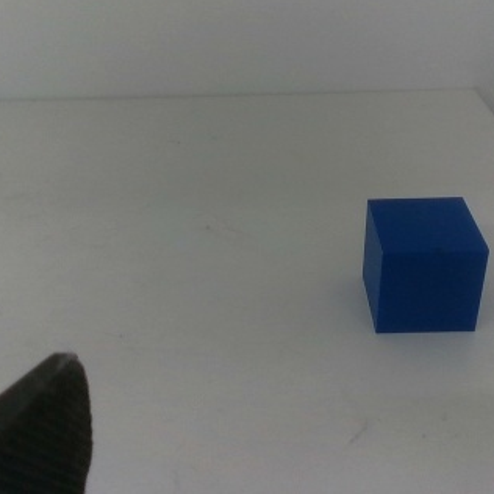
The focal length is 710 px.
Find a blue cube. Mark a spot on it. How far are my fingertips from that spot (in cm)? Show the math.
Where the fingertips would meet: at (307, 399), depth ≈ 11.9 cm
Blue cube: at (425, 244), depth ≈ 34.3 cm
Forward = object depth - fingertip depth = 34.3 - 11.9 = 22.4 cm
Right of the fingertips ≈ 7.0 cm
Down from the fingertips ≈ -1.5 cm
Total distance = √(forward² + right² + down²) = √(22.4² + 7.0² + (-1.5)²) = 23.5 cm
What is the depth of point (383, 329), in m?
0.363
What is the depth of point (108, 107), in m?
0.617
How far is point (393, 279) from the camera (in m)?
0.345
